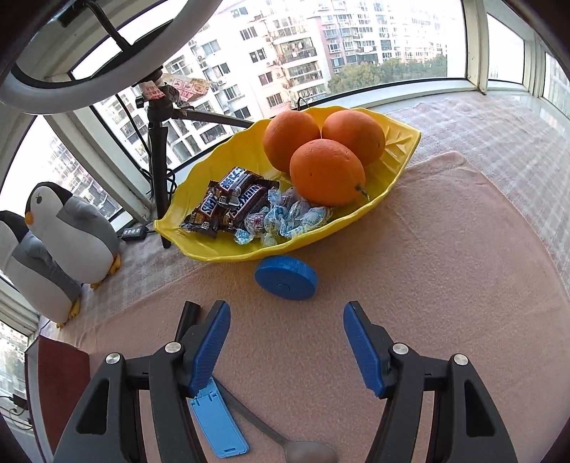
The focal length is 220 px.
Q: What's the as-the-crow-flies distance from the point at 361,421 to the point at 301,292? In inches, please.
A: About 4.6 inches, straight-line.
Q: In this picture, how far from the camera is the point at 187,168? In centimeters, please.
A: I'd say 33.5 centimeters.
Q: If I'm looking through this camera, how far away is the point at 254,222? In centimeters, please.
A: About 21.4 centimeters from the camera.
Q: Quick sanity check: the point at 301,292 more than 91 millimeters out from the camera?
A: Yes
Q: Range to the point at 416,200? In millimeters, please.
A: Around 202 millimeters.
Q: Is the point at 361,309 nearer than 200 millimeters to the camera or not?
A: Yes
